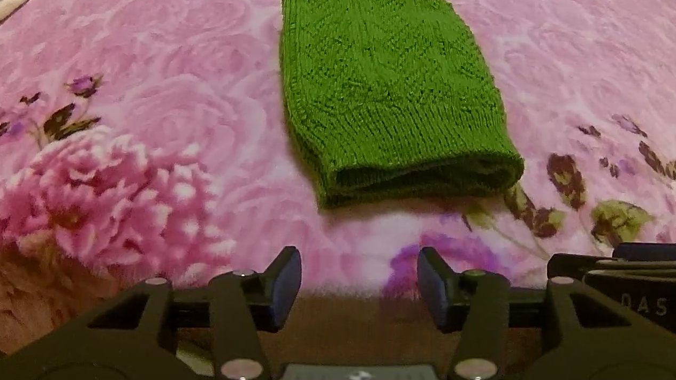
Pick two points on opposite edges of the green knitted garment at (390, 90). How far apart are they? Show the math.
Actual size ≈ 18.2 cm
Edge pixels: (283, 99), (494, 82)
Size in the image = √((494 - 283)² + (99 - 82)²) = 212 px
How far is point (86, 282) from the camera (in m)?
0.24
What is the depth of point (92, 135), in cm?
30.3
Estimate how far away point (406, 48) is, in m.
0.36
